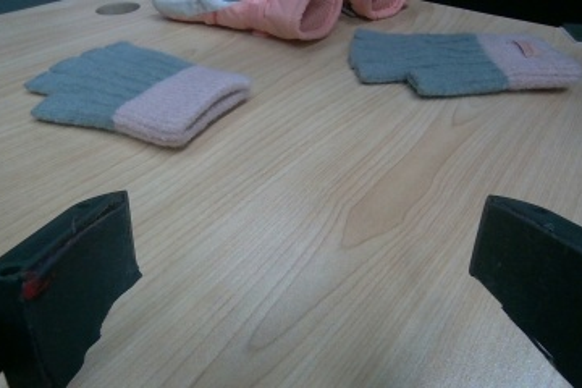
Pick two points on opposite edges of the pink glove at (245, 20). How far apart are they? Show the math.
True size ≈ 16.2 cm
Edge pixels: (178, 20), (335, 20)
Size in pixels = 335 - 178 = 157 px
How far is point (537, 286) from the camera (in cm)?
7.2
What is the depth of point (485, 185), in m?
0.18
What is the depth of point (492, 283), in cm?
8.6
